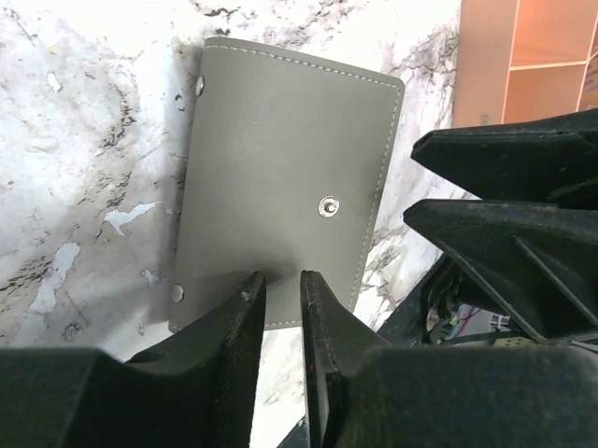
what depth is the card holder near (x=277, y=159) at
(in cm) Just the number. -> 14.0
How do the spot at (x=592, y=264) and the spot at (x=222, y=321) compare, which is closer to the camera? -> spot at (x=222, y=321)
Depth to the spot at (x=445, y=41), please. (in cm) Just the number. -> 31.2
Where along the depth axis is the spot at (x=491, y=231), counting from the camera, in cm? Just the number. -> 13.7
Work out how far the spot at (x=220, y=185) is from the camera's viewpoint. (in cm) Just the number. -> 13.7
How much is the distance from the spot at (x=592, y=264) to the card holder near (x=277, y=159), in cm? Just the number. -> 11.5
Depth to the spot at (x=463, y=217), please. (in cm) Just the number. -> 13.7
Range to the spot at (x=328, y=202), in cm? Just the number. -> 15.2
